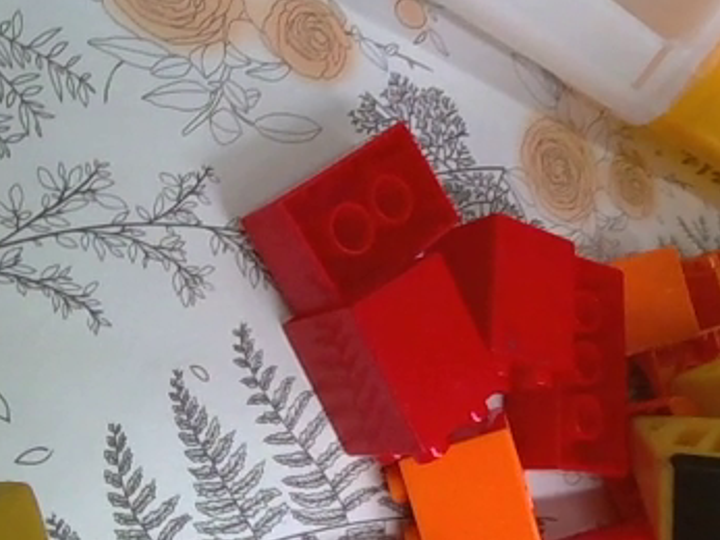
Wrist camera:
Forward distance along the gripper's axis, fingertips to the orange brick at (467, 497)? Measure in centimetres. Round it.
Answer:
8
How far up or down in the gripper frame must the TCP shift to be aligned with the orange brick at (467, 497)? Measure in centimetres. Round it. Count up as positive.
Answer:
-8
